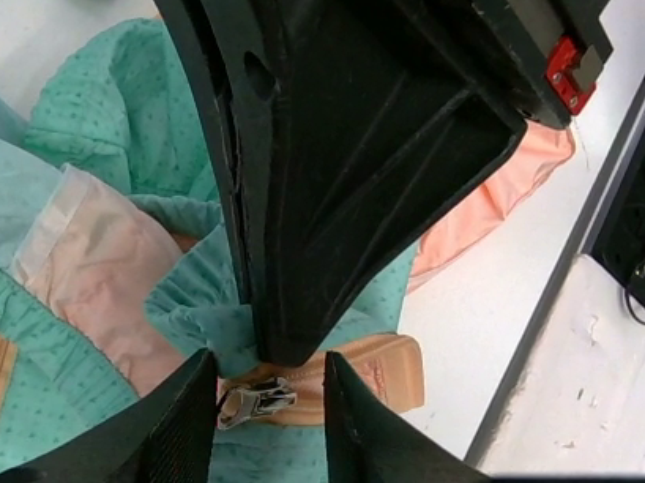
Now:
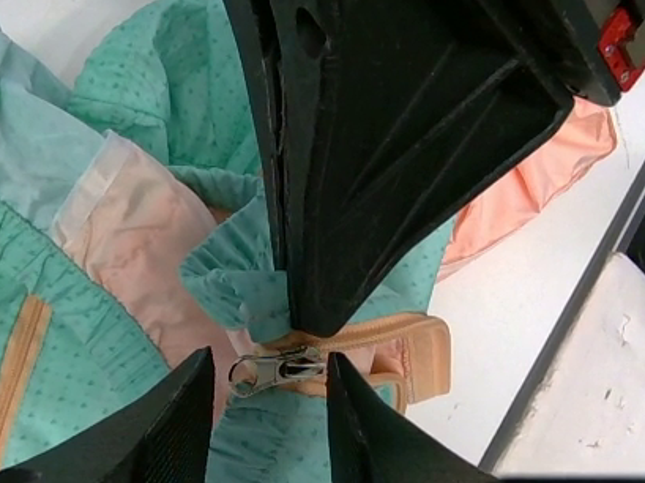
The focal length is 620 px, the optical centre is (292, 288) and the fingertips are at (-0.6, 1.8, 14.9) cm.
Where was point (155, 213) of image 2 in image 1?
[118, 247]
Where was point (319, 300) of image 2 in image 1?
[285, 332]
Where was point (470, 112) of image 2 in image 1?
[426, 140]
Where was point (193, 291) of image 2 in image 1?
[158, 327]
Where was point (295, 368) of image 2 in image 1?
[267, 399]
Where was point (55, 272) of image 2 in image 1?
[19, 310]
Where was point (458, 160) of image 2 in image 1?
[416, 186]
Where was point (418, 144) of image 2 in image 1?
[376, 174]
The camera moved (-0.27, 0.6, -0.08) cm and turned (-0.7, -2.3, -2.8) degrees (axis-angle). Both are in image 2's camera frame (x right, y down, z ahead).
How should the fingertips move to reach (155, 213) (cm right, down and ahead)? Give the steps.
Match in image 1: (118, 247)
Lens distortion: small
Without the rotation = (118, 247) rotated by (0.7, 2.3, 2.8) degrees = (147, 232)
Shift in y = 232 − 213 = 19 px
Pixels from centre = 232 − 288 = -56 px
Depth = (focal length × move down − pixels from centre × move ahead) ÷ shift = (620 × 0.6 − (-56) × (-0.08)) ÷ 19 = (372 − 4.48) ÷ 19 = 367.52 ÷ 19 = 19.3 cm
Right of the camera = (x − centre x) × depth ÷ focal length = (155 − 292) × 19.3 ÷ 620 = -4.3 cm
Down from the camera = (y − centre y) × depth ÷ focal length = (213 − 288) × 19.3 ÷ 620 = -2.3 cm
Offset = (right, down, depth) − fingertips = (-4.3, -2.3, 19.3) − (-0.6, 1.8, 14.9) = (-3.7, -4.1, 4.4) cm
Between the fingers? no
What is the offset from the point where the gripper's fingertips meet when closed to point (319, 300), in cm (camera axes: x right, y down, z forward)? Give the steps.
Match in image 1: (285, 332)
Lens distortion: small
Without the rotation = (285, 332) rotated by (0.7, 2.3, 2.8) degrees = (308, 325)
Shift in y = 325 − 300 = 25 px
Pixels from centre = 325 − 288 = 37 px
Depth = (focal length × move down − pixels from centre × move ahead) ÷ shift = (620 × 0.6 − 37 × (-0.08)) ÷ 25 = (372 − (-2.96)) ÷ 25 = 374.96 ÷ 25 = 15.0 cm
Right of the camera = (x − centre x) × depth ÷ focal length = (319 − 292) × 15.0 ÷ 620 = 0.7 cm
Down from the camera = (y − centre y) × depth ÷ focal length = (300 − 288) × 15.0 ÷ 620 = 0.3 cm
Offset = (right, down, depth) − fingertips = (0.7, 0.3, 15.0) − (-0.6, 1.8, 14.9) = (1.3, -1.5, 0.1) cm
Between the fingers? maybe
